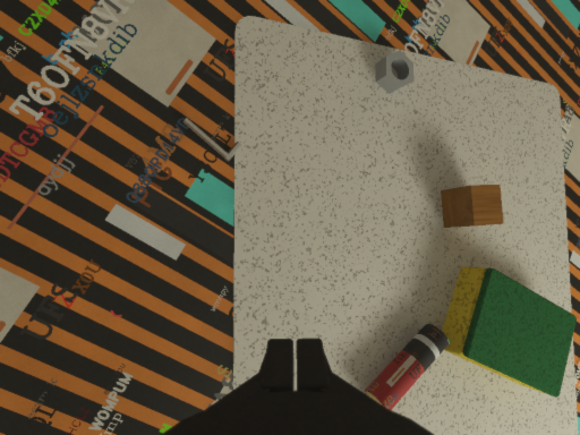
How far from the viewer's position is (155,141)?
24.1 centimetres

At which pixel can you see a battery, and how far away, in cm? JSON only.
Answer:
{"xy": [408, 366], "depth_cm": 27.8}

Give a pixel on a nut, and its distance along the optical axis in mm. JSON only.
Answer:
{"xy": [399, 67], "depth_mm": 309}

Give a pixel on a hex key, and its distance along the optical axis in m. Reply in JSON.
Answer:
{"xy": [212, 142], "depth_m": 0.250}

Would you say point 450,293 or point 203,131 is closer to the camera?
point 203,131

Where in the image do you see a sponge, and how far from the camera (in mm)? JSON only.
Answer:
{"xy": [509, 330], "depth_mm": 300}

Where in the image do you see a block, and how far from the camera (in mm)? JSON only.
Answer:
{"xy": [471, 205], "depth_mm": 296}

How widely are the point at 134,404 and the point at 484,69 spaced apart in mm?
378

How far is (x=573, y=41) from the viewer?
40.7cm

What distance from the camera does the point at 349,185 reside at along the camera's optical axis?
0.954 ft

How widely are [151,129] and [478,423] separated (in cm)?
33.7

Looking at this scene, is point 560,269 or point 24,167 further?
point 560,269

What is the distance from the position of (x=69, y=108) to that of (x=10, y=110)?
2.8 centimetres

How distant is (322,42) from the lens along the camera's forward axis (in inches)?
11.42

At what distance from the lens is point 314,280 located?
0.275 meters

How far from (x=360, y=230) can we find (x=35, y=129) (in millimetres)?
214

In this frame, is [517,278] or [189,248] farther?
[517,278]

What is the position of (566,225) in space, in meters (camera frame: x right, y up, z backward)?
(0.269, -0.008, -0.382)

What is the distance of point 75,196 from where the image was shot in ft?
0.728

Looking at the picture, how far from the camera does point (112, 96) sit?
233 mm

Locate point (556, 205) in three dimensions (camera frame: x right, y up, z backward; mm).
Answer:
(256, 11, -379)

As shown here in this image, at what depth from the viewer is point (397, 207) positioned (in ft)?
1.004
